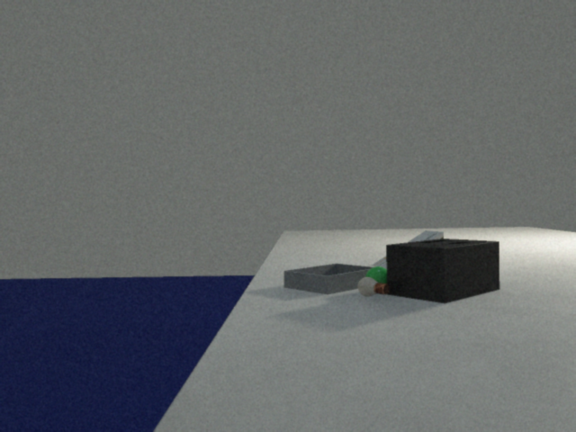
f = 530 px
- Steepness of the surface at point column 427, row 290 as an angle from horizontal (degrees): 90
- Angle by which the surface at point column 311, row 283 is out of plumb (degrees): 0
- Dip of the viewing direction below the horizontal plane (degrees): 2
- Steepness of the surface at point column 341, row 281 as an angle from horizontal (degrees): 90
